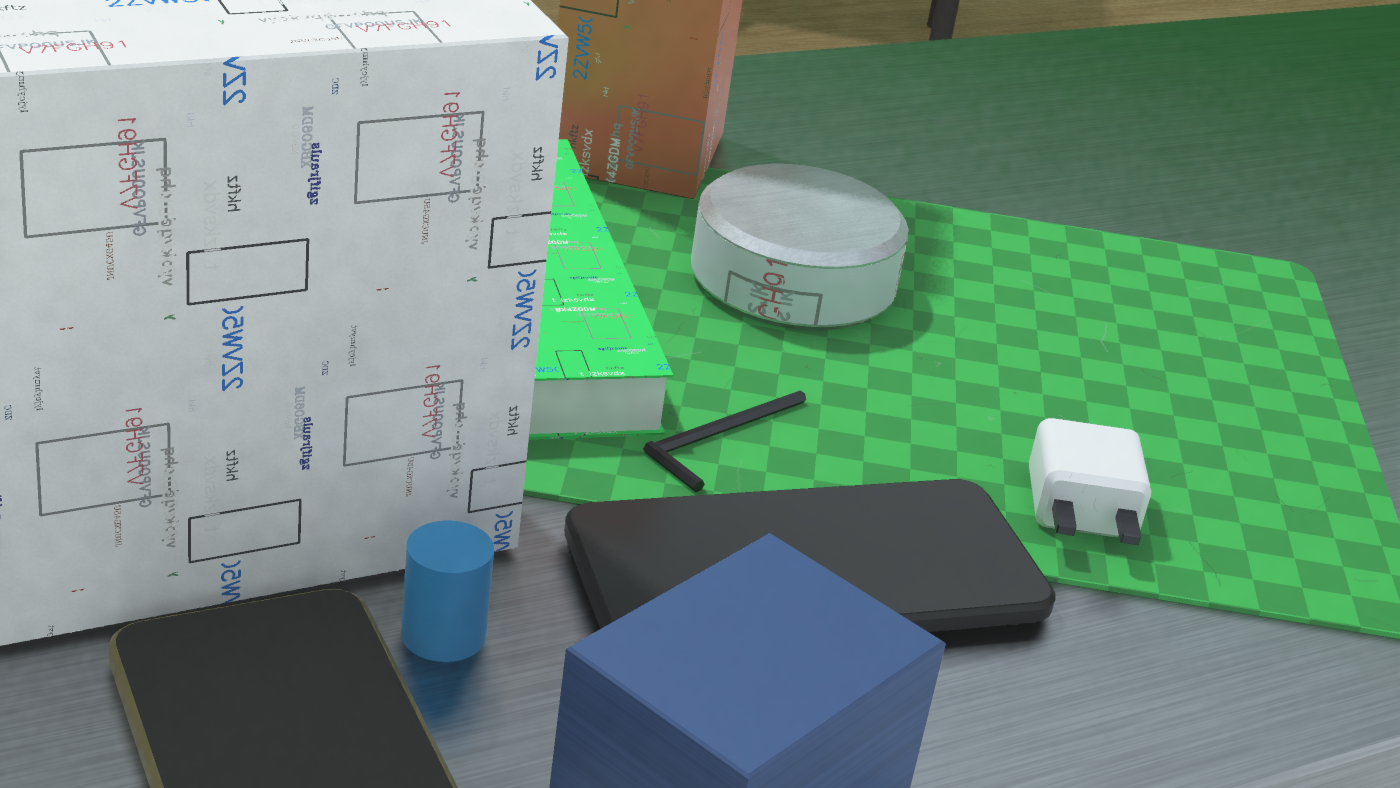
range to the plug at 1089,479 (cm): 68.3
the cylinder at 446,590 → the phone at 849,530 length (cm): 14.8
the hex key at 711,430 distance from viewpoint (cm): 71.5
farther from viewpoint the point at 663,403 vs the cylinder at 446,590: point at 663,403
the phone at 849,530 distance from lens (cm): 66.5
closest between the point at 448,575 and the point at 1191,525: point at 448,575
